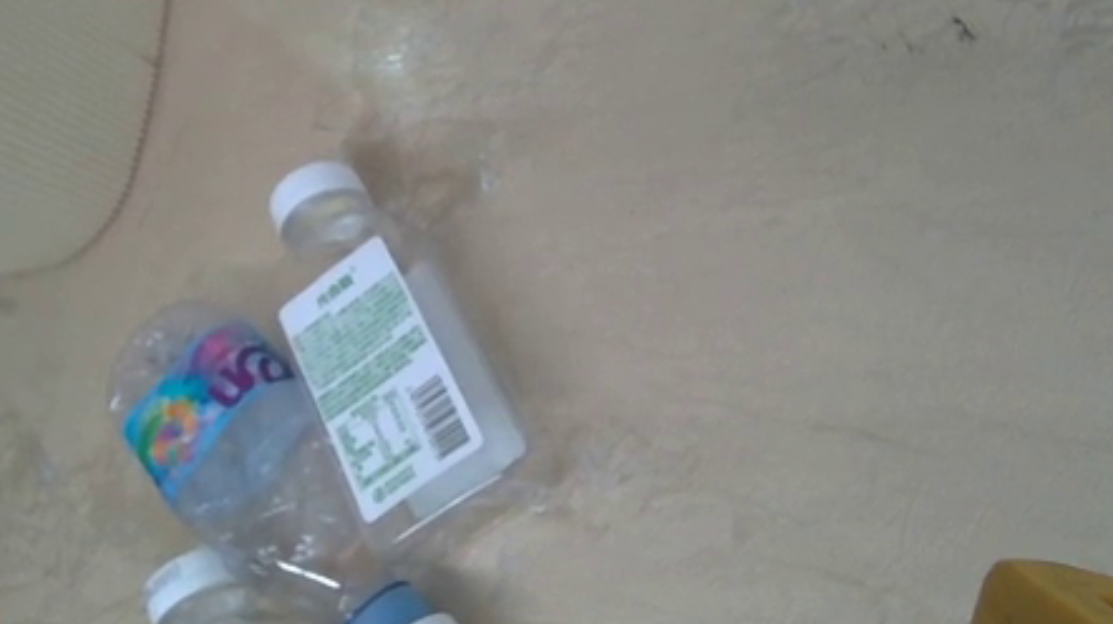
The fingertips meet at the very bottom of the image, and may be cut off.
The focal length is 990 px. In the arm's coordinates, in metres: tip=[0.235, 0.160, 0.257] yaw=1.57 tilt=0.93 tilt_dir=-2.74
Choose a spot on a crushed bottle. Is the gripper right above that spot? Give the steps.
Crushed bottle: pixel (215, 418)
Where the gripper would land: (867, 618)
Gap right in the image ≈ -0.216 m
Gap up in the image ≈ 0.071 m
Image right, in the arm's axes = (cos(yaw), sin(yaw)) = (cos(1.57), sin(1.57)) = (0.001, 1.000)
Image up, in the arm's axes = (-sin(yaw), cos(yaw)) = (-1.000, 0.001)
Move = gap right × image right + gap up × image up = -0.216 × (0.001, 1.000) + 0.071 × (-1.000, 0.001) = (-0.071, -0.216) m
Goal = tip + move = (0.235, 0.160) + (-0.071, -0.216) = (0.164, -0.056) m
Length of the move = √((-0.071)² + (-0.216)²) = 0.227 m
Lined up (within 0.02 m)? 0.227 ≥ 0.02, so no
